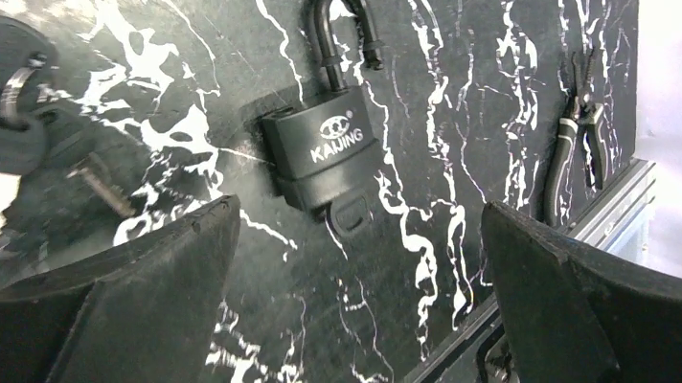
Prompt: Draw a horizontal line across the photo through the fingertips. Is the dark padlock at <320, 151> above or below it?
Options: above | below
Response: above

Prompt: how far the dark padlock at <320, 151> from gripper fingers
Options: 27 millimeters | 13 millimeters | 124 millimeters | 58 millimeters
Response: 58 millimeters

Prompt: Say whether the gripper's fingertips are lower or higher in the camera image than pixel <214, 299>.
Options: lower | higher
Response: higher

